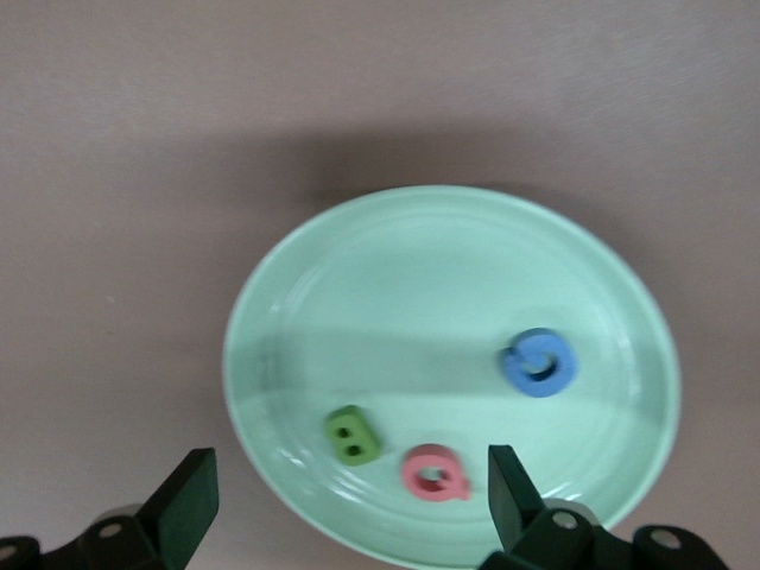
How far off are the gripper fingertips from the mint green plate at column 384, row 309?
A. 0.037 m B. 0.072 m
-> B
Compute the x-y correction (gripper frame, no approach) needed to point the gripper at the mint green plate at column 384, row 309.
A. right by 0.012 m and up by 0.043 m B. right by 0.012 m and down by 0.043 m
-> A
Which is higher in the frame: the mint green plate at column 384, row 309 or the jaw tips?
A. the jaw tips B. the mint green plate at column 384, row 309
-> B
